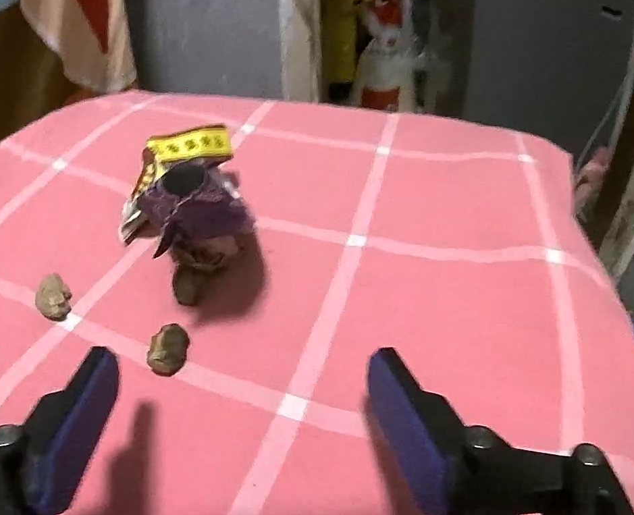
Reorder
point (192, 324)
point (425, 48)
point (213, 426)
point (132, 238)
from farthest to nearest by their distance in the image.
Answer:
point (425, 48)
point (132, 238)
point (192, 324)
point (213, 426)

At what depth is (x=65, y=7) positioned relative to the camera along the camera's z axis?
0.34 metres

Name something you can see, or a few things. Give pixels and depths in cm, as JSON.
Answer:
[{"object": "pink checked desk", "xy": [431, 265], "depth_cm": 19.8}, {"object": "purple wrapper", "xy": [198, 214], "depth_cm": 13.2}]

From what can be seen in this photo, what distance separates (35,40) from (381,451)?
18.73 inches

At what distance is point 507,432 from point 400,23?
1.50 m

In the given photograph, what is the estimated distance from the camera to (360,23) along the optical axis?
1.35 meters

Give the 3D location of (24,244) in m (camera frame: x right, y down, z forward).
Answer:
(-0.165, -0.006, 0.194)

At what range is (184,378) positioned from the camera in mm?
145

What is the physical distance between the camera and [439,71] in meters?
1.20

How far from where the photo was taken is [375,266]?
0.654 feet

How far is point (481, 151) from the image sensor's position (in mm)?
277

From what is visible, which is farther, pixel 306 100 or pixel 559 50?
pixel 559 50

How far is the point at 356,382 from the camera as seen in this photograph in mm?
148

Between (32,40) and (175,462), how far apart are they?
439mm

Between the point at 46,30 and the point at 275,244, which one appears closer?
the point at 275,244

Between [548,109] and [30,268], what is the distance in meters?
1.13

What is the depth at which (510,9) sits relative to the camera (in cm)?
76.8

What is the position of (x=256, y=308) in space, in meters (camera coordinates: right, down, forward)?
(-0.026, 0.022, 0.177)
